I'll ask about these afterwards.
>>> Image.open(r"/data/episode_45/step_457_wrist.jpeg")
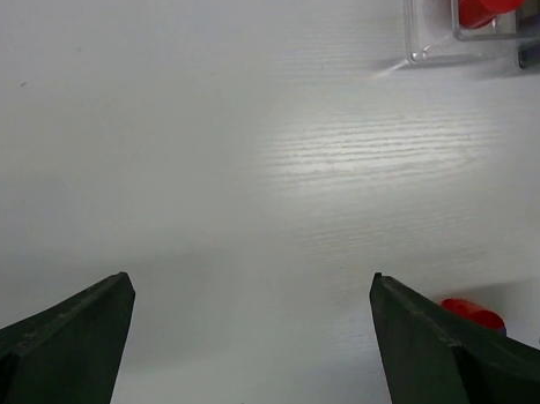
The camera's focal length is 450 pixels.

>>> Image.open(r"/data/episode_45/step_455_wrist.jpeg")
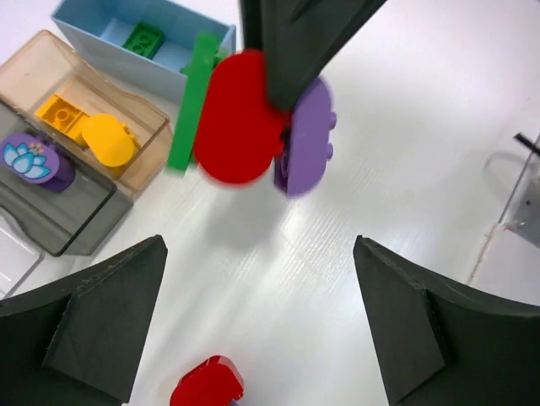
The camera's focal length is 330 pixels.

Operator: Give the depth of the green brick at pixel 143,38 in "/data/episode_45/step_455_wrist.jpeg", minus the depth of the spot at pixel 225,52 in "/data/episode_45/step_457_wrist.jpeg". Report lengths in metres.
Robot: 0.083 m.
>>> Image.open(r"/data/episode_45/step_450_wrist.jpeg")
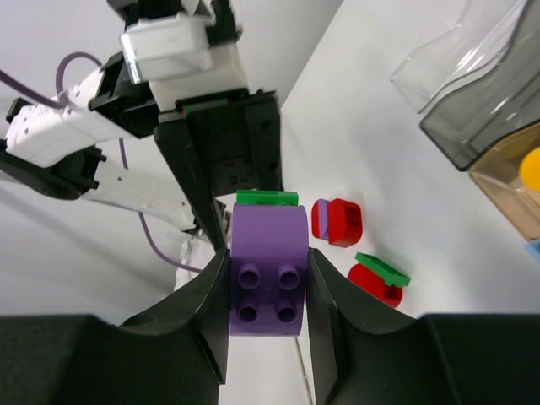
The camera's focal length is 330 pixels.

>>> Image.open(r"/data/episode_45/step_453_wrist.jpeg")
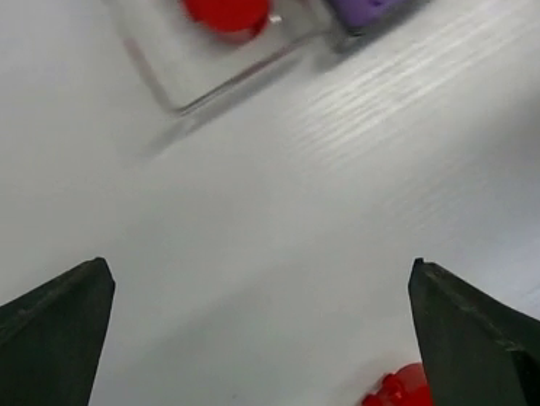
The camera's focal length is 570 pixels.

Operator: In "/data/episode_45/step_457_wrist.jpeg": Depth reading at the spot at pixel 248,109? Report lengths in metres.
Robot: Approx. 0.311 m.
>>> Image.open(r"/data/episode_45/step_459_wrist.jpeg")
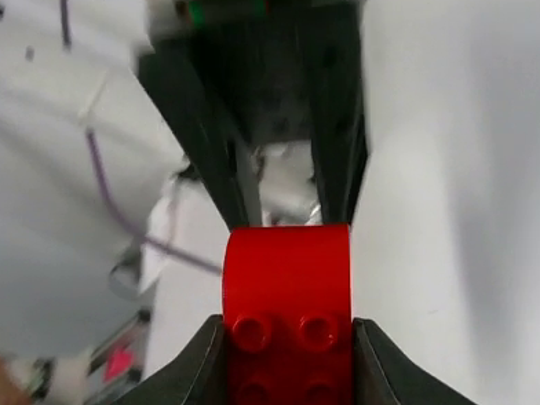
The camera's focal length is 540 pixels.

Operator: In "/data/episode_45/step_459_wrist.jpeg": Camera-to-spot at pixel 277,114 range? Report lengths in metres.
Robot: Approx. 0.254 m.
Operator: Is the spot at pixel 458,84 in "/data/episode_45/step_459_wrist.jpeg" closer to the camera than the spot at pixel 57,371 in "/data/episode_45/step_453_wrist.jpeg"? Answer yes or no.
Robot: No.
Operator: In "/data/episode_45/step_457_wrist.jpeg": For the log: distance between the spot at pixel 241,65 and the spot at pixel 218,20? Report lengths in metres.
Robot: Approx. 0.033 m.
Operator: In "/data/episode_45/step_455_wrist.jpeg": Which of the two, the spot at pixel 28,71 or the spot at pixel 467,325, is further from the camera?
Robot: The spot at pixel 28,71.
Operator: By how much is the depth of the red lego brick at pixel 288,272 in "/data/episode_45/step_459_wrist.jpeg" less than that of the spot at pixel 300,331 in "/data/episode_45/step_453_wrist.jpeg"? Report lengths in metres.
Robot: 0.186 m.
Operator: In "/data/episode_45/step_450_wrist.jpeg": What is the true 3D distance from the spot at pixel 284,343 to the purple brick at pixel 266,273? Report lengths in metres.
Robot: Approx. 0.456 m.
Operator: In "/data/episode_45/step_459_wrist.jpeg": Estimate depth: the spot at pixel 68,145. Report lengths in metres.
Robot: Approx. 1.147 m.
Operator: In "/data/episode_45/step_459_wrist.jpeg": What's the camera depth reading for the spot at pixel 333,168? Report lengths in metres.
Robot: Approx. 0.221 m.
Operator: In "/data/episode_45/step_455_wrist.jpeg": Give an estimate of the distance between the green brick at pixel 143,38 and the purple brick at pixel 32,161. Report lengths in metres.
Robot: Approx. 0.188 m.
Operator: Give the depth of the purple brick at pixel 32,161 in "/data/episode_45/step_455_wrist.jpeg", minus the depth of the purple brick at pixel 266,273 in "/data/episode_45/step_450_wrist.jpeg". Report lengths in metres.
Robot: 0.192 m.
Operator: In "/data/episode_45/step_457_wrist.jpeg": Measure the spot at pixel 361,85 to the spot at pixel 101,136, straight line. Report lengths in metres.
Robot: Approx. 0.179 m.
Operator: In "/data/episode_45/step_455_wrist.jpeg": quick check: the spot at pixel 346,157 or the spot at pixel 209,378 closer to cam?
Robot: The spot at pixel 209,378.
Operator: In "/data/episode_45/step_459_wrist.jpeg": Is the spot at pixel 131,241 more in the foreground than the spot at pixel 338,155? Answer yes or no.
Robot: No.
